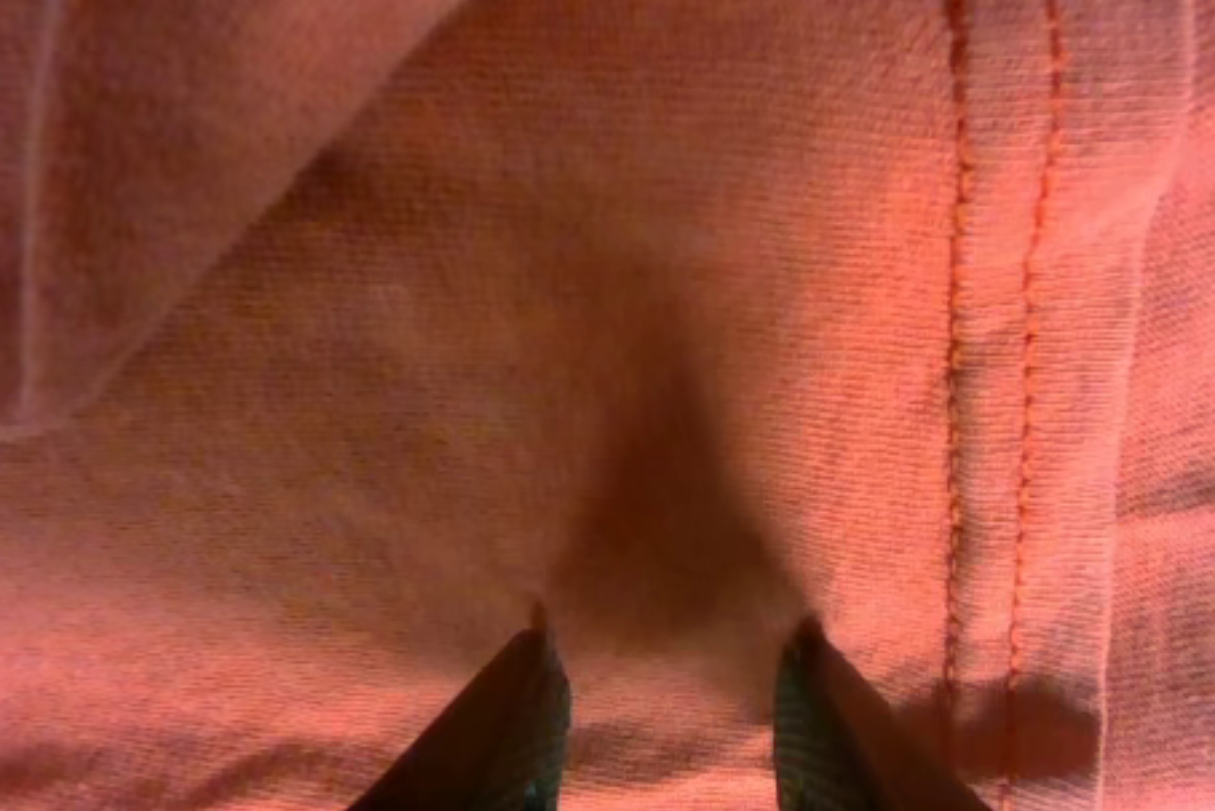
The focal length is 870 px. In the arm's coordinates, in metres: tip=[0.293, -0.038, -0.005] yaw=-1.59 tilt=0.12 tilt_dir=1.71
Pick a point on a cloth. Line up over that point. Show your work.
Cloth: pixel (694, 258)
Where the gripper would land: (666, 669)
Error right in the image ≈ 0.002 m
Error up in the image ≈ 0.047 m
Image right, in the arm's axes = (cos(yaw), sin(yaw)) = (cos(-1.59), sin(-1.59)) = (-0.019, -1.000)
Image up, in the arm's axes = (-sin(yaw), cos(yaw)) = (1.000, -0.019)
Move = error right × image right + error up × image up = 0.002 × (-0.019, -1.000) + 0.047 × (1.000, -0.019) = (0.047, -0.003) m
New position = tip + move = (0.293, -0.038) + (0.047, -0.003) = (0.340, -0.041) m
Length of the move = √(0.047² + (-0.003)²) = 0.047 m
Lined up already (within 0.02 m)? 0.047 ≥ 0.02, so no
